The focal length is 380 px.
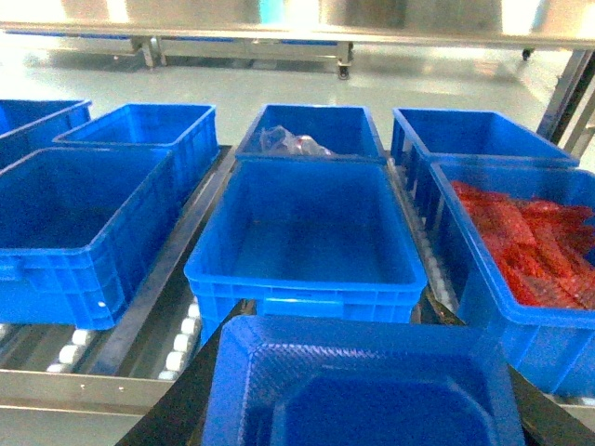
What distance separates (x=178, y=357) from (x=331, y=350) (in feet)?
1.920

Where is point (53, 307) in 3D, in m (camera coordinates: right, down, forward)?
(-0.399, 0.119, 0.591)

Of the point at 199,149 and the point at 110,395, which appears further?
the point at 199,149

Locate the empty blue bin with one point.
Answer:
(307, 233)

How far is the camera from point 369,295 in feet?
1.585

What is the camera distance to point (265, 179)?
86.0 centimetres

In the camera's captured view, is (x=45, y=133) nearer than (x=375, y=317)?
No

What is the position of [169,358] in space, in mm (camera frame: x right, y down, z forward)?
(-212, 197, 583)

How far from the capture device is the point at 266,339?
68 mm

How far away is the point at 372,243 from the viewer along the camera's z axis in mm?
845

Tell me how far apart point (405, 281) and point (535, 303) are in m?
0.185

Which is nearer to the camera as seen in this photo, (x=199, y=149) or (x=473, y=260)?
(x=473, y=260)

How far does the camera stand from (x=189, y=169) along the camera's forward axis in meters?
1.036

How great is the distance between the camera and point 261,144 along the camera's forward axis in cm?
107.5

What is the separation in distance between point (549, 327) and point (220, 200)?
51.6 centimetres

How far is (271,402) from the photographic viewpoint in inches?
2.39

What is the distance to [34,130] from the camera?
1063 mm

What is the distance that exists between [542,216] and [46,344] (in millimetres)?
953
